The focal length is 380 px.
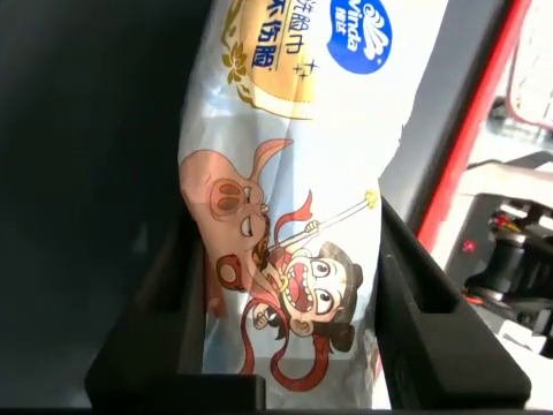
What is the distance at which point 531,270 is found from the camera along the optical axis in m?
0.895

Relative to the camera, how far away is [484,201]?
0.912 meters

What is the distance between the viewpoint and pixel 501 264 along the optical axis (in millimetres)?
894

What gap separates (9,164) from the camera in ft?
0.732

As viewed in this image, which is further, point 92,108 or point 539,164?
point 539,164

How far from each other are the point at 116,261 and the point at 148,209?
3.6cm

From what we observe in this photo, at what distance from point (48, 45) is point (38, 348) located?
0.609ft

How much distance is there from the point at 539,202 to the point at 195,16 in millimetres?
968

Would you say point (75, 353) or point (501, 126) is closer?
point (75, 353)

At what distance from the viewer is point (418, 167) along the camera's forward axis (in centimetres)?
20.7

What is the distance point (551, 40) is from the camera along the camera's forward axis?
3.722 feet

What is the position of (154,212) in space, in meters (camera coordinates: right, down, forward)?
(-0.075, 0.003, 0.225)

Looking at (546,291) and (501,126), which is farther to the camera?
(501,126)

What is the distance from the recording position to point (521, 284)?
890 mm

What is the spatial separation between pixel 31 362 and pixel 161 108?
171mm

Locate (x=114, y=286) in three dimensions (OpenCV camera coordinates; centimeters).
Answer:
(-9.6, 4.7, 21.7)

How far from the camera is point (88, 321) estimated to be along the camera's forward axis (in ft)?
0.705
